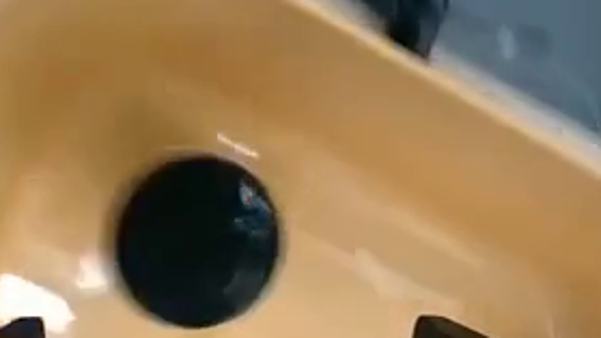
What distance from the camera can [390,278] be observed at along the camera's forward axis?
0.30m

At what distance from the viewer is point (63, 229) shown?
10.61 inches

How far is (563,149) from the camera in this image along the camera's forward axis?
0.19 meters

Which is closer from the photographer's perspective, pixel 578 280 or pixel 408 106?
pixel 408 106

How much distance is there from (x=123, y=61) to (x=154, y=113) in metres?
0.03

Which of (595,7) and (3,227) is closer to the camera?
(3,227)

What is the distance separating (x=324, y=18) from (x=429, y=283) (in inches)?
6.35

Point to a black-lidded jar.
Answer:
(199, 240)

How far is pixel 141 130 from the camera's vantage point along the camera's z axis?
10.72 inches

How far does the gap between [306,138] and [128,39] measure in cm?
8.1

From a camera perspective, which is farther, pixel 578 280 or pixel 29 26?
pixel 578 280

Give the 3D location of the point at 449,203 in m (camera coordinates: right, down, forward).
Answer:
(0.053, 0.013, 0.271)

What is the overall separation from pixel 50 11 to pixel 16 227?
11.1 cm

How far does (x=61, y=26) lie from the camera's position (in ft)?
0.64

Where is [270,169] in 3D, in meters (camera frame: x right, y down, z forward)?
(-0.013, 0.000, 0.287)

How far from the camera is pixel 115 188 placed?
27.4 centimetres

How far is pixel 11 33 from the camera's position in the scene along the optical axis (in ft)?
0.56

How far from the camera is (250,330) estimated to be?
0.950ft
